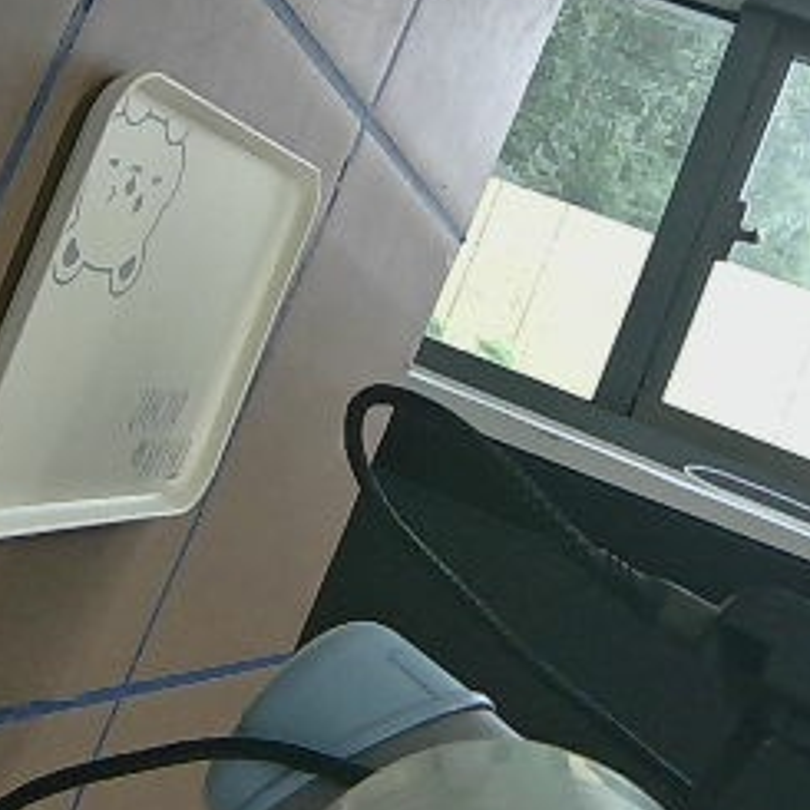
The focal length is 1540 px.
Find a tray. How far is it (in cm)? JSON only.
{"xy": [176, 226], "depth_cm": 78.5}
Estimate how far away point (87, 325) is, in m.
0.731
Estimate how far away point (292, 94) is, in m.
0.877
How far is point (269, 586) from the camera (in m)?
1.198
